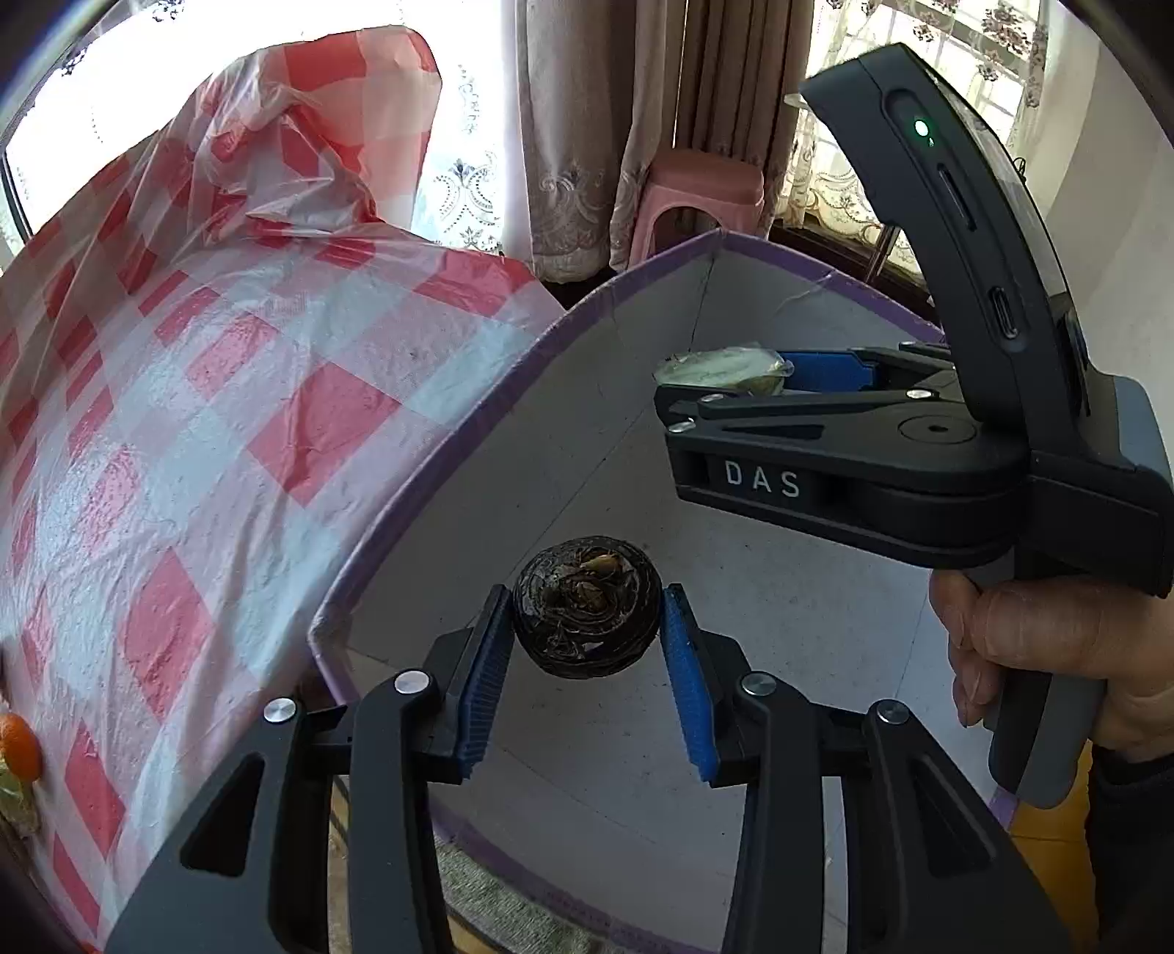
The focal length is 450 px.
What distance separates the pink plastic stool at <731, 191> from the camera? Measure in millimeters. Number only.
820
